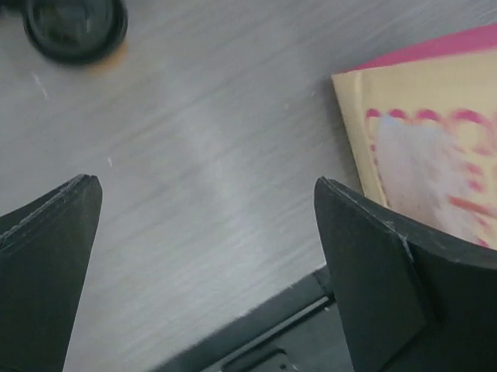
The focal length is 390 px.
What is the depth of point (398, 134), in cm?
33.7
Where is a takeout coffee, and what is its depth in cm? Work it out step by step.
Position in the image: (75, 15)
Endpoints: (24, 5), (126, 30)
Size in the image = √((126 - 24)² + (30 - 5)²) = 105 px
Physical size ≈ 8.6 cm
Distance from the camera = focal length × physical size / size in the image = 390 × 8.6 / 105 = 31.9 cm
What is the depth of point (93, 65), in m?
0.341
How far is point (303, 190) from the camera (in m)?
0.438
